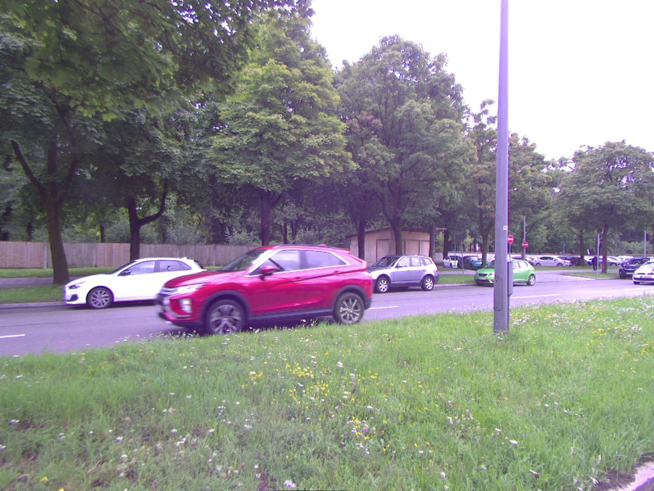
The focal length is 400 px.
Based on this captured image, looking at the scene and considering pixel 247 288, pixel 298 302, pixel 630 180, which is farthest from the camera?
pixel 630 180

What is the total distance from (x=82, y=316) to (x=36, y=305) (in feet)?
12.6

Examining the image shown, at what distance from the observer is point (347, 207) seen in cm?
2795

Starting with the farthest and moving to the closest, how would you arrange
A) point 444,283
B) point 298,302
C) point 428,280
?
1. point 444,283
2. point 428,280
3. point 298,302

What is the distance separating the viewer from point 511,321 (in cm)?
706

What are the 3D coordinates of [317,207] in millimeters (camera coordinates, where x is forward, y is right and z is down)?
(30005, -741, -2749)

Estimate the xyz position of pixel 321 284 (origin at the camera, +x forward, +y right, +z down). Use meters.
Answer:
(7.89, -0.13, 0.73)

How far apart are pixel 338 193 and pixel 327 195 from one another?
5.36 ft

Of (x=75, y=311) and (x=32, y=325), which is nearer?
(x=32, y=325)

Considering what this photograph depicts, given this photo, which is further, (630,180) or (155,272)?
(630,180)

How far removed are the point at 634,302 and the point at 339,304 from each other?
294 inches

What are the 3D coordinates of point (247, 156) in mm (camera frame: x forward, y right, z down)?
(16212, -3235, -3442)

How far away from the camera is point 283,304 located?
7620mm

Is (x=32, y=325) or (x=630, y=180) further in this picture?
(x=630, y=180)

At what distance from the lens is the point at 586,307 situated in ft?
29.9

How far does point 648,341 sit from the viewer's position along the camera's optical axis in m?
5.68

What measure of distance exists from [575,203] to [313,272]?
3460cm

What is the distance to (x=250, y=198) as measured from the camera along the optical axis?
27.4m

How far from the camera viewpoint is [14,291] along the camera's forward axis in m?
12.7

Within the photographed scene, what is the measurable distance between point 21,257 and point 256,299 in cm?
2832

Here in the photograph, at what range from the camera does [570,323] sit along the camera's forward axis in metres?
7.35

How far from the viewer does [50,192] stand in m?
14.0

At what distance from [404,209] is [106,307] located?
609 inches
